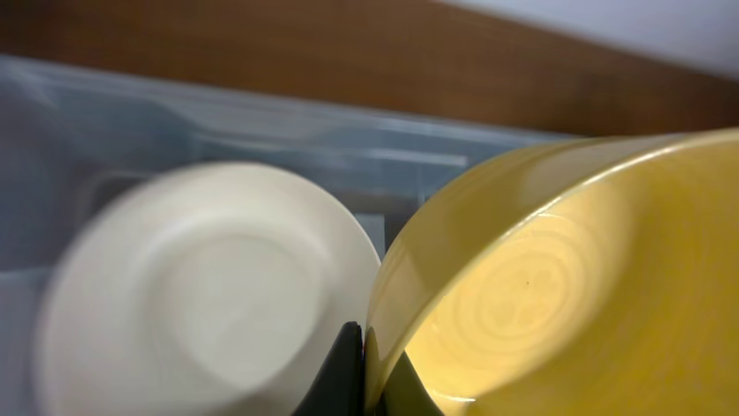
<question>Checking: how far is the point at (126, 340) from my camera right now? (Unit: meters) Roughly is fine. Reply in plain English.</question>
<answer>The depth of the point at (126, 340) is 0.24 meters.</answer>
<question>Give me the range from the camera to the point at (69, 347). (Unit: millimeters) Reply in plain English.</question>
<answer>The distance from the camera to the point at (69, 347) is 216 millimeters.</answer>
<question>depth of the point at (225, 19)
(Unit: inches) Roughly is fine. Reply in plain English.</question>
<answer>From where the picture was taken, the point at (225, 19) is about 13 inches away.</answer>
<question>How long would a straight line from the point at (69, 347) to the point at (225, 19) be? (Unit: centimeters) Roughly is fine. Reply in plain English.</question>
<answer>Going straight from the point at (69, 347) to the point at (225, 19) covers 29 centimeters.</answer>
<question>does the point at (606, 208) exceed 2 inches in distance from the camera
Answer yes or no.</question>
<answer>yes</answer>
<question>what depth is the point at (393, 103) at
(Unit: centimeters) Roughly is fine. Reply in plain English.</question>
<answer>In this image, the depth of the point at (393, 103) is roughly 38 centimeters.</answer>
